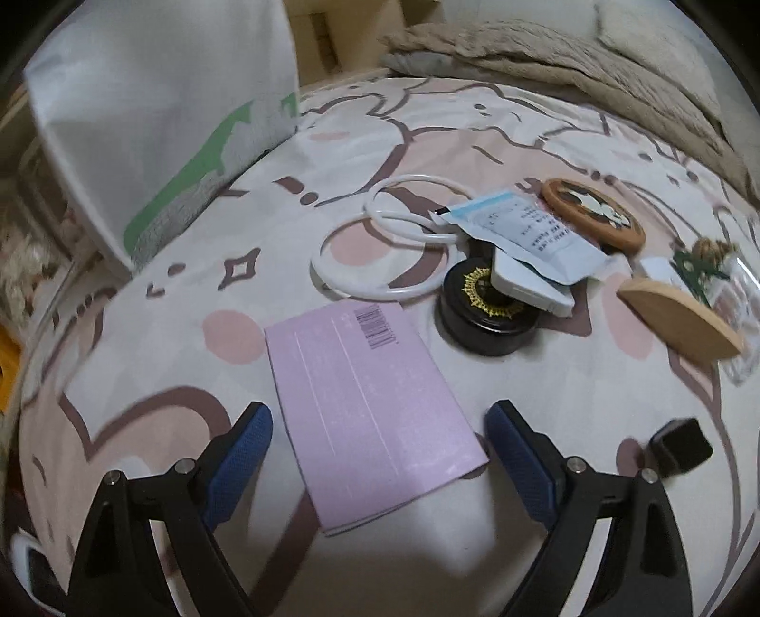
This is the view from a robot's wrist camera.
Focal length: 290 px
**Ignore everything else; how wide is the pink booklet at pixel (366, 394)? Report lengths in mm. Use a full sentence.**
The width across the pink booklet at pixel (366, 394) works out to 68 mm.

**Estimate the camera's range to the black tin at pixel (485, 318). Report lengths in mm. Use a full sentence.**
By my estimate, the black tin at pixel (485, 318) is 116 mm from the camera.

